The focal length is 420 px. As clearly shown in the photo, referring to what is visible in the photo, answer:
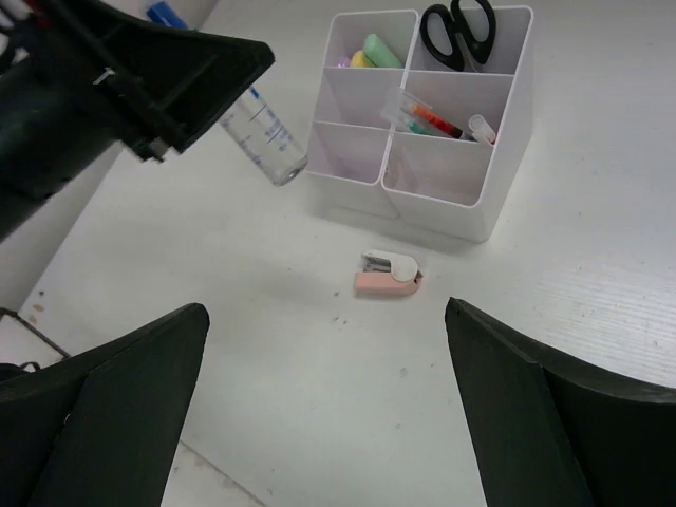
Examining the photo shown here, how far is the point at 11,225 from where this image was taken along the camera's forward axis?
0.738 ft

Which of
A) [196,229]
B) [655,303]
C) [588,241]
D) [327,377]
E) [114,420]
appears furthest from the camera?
[196,229]

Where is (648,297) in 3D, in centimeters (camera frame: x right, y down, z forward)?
(24.1, 3.2, 32.3)

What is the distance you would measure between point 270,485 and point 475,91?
396 mm

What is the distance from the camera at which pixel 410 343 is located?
384 millimetres

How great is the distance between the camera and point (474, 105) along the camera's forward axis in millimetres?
367

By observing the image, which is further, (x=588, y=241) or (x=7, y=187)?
(x=588, y=241)

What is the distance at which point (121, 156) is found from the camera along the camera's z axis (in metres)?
0.73

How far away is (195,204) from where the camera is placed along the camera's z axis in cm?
59.0

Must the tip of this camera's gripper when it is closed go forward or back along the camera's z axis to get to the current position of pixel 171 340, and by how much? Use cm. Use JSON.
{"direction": "back", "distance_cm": 3.0}

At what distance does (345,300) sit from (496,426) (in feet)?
1.08

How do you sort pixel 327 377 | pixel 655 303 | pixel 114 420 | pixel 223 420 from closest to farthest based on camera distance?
pixel 114 420 → pixel 655 303 → pixel 327 377 → pixel 223 420

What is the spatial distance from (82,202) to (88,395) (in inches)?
30.11

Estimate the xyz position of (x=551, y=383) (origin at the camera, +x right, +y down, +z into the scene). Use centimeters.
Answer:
(3.9, 2.3, 7.6)

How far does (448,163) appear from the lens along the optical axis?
379 mm

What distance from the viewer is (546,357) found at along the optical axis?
9.0 centimetres

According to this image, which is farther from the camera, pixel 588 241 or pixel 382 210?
pixel 382 210

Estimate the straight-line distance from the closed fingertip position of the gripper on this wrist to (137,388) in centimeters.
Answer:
6.7

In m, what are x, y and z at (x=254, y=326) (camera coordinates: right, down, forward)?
(-0.096, 0.078, 0.463)

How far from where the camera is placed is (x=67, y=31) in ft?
0.63

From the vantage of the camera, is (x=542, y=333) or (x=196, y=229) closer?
(x=542, y=333)

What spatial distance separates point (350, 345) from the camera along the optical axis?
1.337 feet

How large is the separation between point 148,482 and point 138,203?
622mm

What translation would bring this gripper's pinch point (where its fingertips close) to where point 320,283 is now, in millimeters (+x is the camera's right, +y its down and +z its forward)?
(-16, 10, 302)

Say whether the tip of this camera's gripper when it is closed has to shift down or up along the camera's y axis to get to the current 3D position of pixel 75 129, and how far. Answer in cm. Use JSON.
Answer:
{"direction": "up", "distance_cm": 8.5}

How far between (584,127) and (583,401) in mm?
418

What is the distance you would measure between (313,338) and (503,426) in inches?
13.33
